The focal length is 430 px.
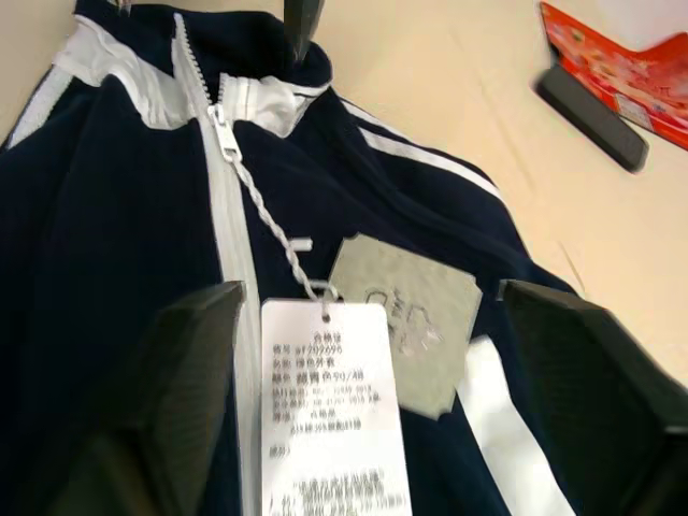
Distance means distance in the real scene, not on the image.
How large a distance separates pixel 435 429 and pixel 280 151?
0.456 feet

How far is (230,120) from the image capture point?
19.3 cm

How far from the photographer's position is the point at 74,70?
194 millimetres

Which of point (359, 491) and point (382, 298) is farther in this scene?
point (382, 298)

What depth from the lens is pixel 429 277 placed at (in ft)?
0.63

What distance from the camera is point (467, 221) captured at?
240 mm

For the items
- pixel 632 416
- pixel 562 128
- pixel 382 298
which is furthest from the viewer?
pixel 562 128

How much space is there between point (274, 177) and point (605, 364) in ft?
0.51

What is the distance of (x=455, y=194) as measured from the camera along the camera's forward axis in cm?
24.8

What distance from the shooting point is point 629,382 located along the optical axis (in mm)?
61

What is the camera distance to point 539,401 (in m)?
0.08

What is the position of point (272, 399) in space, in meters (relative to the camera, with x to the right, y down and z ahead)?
(-0.021, 0.045, 0.133)

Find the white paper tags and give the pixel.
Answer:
(328, 413)

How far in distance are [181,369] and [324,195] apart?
0.482 feet

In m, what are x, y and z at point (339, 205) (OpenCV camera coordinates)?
(0.000, -0.024, 0.202)

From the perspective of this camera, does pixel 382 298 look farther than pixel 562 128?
No

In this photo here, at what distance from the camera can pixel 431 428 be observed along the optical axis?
161mm

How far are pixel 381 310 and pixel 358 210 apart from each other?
0.06 meters
